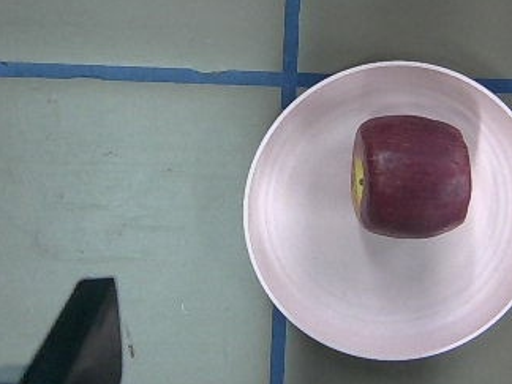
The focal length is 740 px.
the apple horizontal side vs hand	right
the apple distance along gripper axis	25 cm
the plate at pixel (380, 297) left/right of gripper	right
